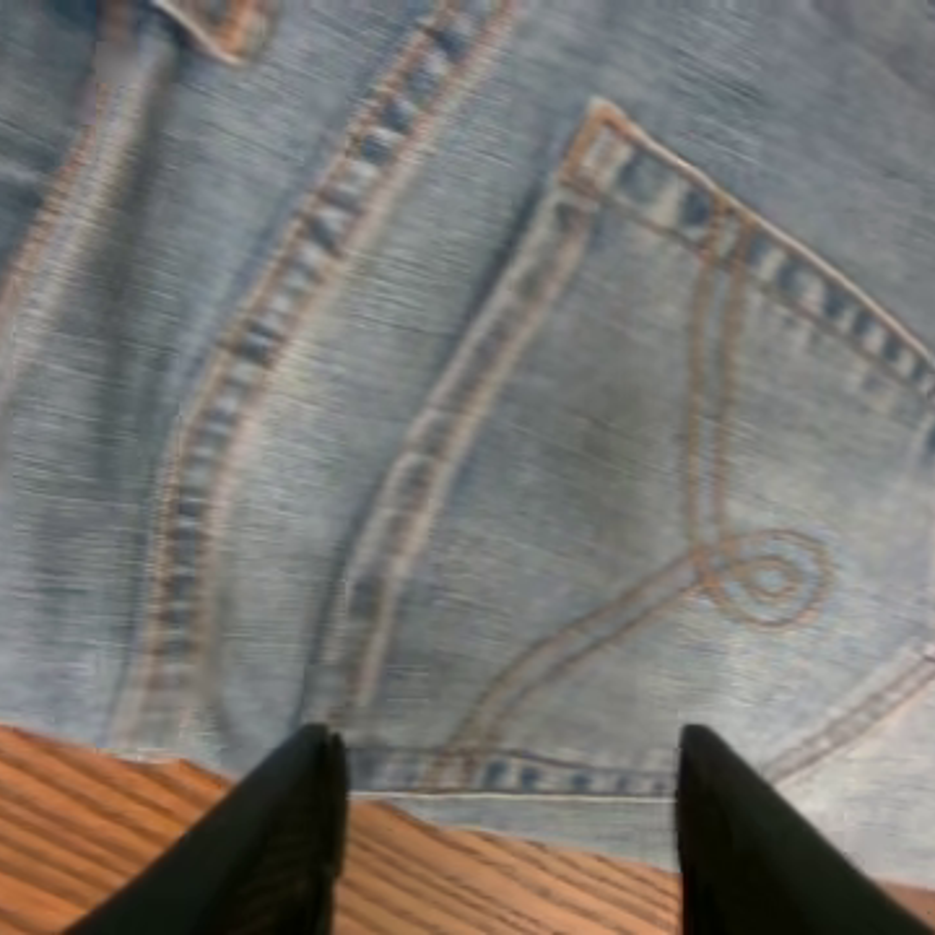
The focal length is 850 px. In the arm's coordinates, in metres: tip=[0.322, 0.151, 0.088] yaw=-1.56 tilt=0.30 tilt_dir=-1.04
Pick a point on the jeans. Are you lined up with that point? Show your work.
Jeans: pixel (492, 380)
Where the gripper would land: (394, 488)
Error right in the image ~ 0.023 m
Error up in the image ~ 0.023 m
Image right, in the arm's axes = (cos(yaw), sin(yaw)) = (cos(-1.56), sin(-1.56)) = (0.011, -1.000)
Image up, in the arm's axes = (-sin(yaw), cos(yaw)) = (1.000, 0.011)
Move = error right * image right + error up * image up = 0.023 * (0.011, -1.000) + 0.023 * (1.000, 0.011) = (0.023, -0.023) m
Target = tip + move = (0.322, 0.151) + (0.023, -0.023) = (0.345, 0.128) m
Length of the move = sqrt(0.023**2 + (-0.023)**2) = 0.033 m
Lined up (within 0.02 m)? 0.033 >= 0.02, so no
